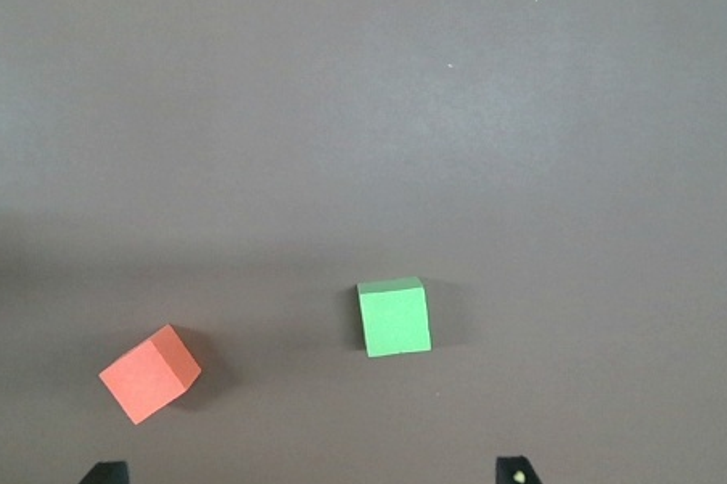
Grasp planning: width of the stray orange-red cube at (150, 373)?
Around 7.9 cm
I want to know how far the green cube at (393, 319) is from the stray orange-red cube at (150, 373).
Around 23.2 cm
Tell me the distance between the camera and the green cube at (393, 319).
Around 56.4 cm
